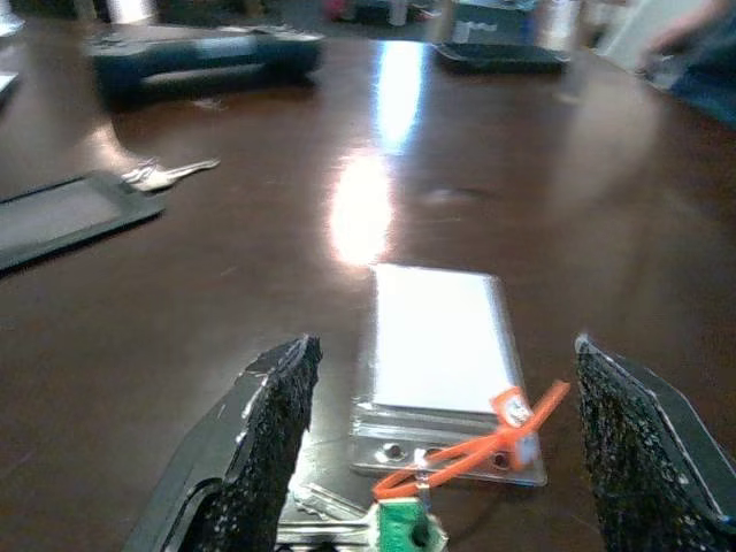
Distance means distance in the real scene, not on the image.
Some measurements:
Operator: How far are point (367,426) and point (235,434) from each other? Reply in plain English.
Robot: In the real scene, point (367,426) and point (235,434) are separated by 9.0 cm, point to point.
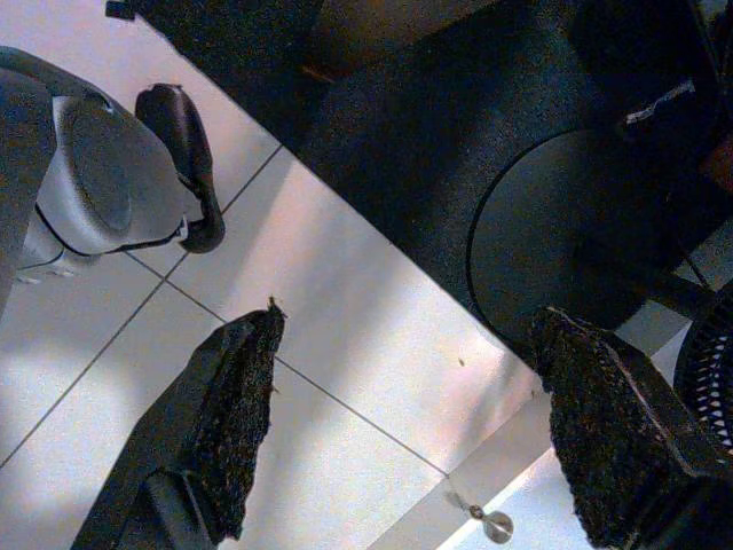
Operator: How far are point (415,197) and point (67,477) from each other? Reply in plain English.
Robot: In the real scene, point (415,197) and point (67,477) are separated by 65.2 cm, point to point.
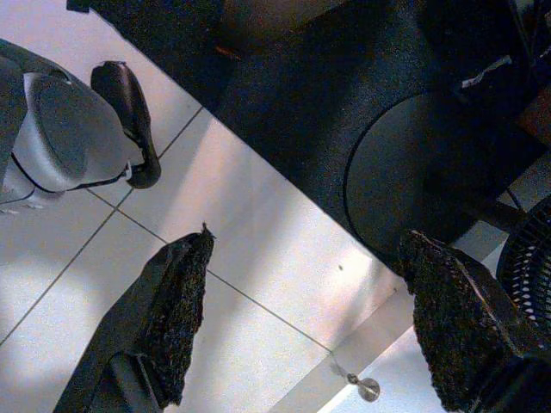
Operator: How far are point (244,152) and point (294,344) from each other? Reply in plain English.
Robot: In the real scene, point (244,152) and point (294,344) are separated by 45.9 cm, point to point.
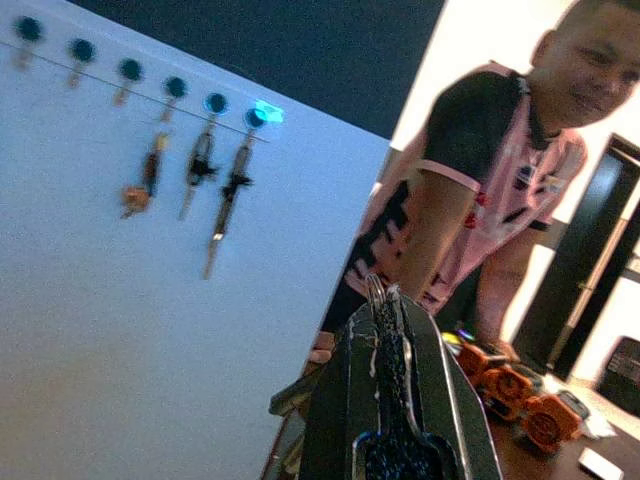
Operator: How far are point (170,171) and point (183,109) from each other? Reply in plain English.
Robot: In the real scene, point (170,171) and point (183,109) are separated by 6.0 cm, point to point.
